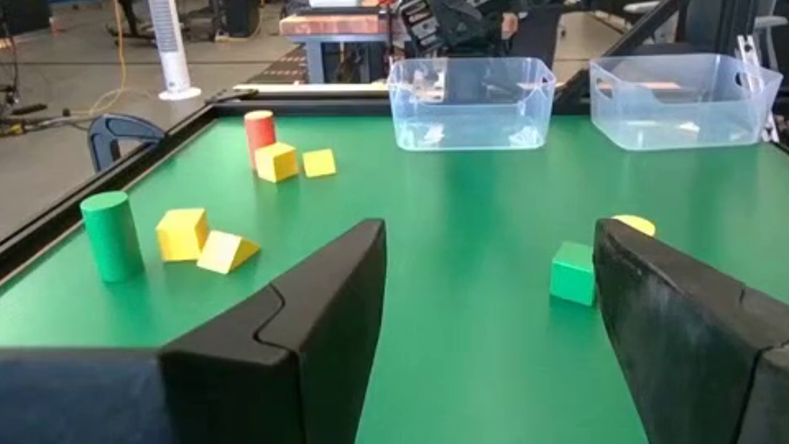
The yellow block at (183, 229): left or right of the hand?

left

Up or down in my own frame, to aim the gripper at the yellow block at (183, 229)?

Go down.

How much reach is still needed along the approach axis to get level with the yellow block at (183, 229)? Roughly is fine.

0.27 m ahead.

